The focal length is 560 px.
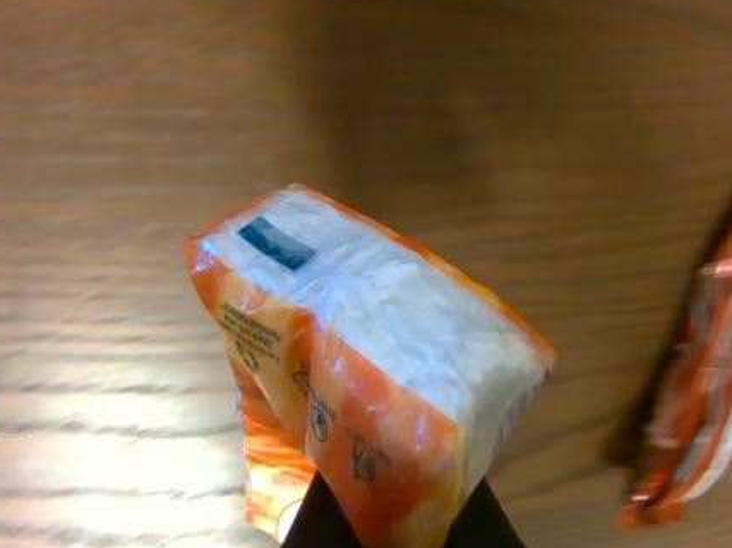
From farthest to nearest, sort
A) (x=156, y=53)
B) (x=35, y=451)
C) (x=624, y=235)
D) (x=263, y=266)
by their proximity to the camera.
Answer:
(x=624, y=235) → (x=35, y=451) → (x=156, y=53) → (x=263, y=266)

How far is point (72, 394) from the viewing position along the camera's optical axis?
0.185 m

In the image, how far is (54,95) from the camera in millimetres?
163

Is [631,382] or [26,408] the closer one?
[26,408]

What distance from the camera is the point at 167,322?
0.186 meters

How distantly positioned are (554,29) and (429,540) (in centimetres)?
17.7

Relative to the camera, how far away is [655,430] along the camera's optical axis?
219mm

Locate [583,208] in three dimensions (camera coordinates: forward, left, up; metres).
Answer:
(0.206, -0.082, 0.025)

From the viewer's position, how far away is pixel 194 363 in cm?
19.1

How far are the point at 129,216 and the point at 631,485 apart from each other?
0.218 m

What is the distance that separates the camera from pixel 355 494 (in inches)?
2.71

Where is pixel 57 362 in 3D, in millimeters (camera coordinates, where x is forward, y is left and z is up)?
(182, 99, -29)

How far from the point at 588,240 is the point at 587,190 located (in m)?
0.019

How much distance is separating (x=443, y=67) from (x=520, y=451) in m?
0.154

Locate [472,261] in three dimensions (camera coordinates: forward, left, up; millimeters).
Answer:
(202, -39, 5)

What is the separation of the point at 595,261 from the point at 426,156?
0.264 ft

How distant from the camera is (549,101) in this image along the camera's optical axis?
0.193 meters

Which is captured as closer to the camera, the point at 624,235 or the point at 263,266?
the point at 263,266

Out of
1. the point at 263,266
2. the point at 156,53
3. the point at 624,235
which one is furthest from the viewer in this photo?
the point at 624,235

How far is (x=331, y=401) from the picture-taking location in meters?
0.071

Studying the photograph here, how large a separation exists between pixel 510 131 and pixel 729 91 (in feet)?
0.299

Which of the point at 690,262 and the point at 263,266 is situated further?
the point at 690,262

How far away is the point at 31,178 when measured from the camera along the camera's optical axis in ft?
0.547
